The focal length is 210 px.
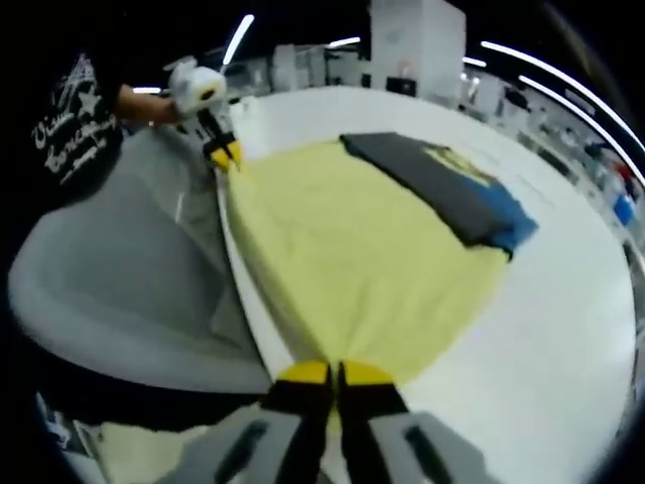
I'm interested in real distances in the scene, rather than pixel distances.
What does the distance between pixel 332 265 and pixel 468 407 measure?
14.6 cm

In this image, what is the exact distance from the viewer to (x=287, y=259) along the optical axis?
6.25 inches

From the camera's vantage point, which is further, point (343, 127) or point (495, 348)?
point (343, 127)

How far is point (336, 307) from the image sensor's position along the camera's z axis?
13.7 centimetres

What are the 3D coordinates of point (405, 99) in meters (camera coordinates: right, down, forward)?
(0.425, -0.930, 0.890)

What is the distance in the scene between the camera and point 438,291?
0.140 meters

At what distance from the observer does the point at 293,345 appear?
12.7 cm

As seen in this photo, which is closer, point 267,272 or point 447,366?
point 447,366

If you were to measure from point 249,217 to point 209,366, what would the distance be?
0.140 m

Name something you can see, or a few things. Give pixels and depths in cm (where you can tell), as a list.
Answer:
- yellow cloth (343, 262): 16.2 cm
- grey chair (111, 272)
- grey garment (443, 182): 23.5 cm

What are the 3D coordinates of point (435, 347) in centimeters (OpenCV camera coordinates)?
(6.7, 5.4, 11.6)

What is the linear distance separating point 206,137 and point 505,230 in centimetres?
42.8

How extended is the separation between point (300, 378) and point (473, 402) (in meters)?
0.117

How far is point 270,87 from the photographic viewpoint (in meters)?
3.774

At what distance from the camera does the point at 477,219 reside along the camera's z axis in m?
0.185

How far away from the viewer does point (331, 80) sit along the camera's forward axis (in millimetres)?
4259

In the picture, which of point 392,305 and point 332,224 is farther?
point 332,224

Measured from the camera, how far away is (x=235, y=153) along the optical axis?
263 millimetres
